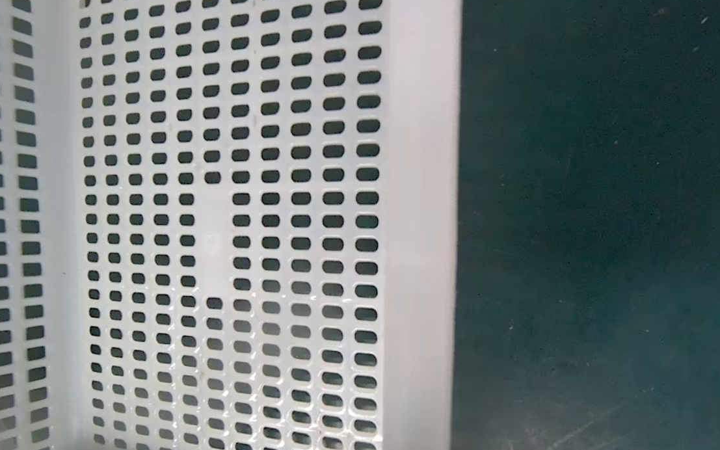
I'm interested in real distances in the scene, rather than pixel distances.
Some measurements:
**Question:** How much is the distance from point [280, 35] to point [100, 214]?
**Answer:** around 5.2 in

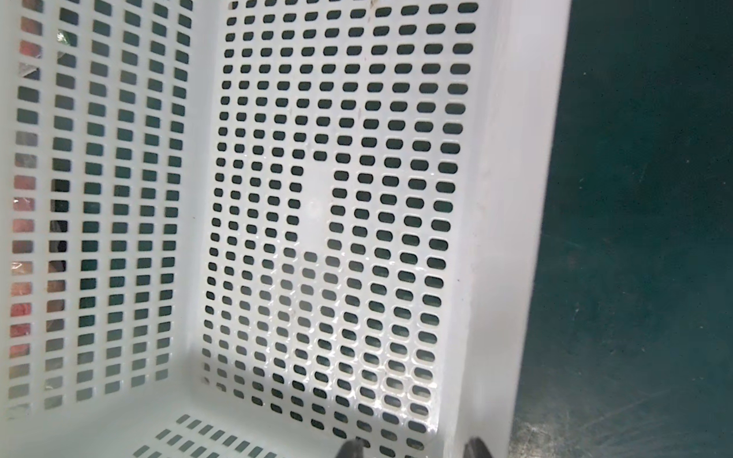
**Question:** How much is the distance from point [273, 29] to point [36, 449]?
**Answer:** around 10.0 in

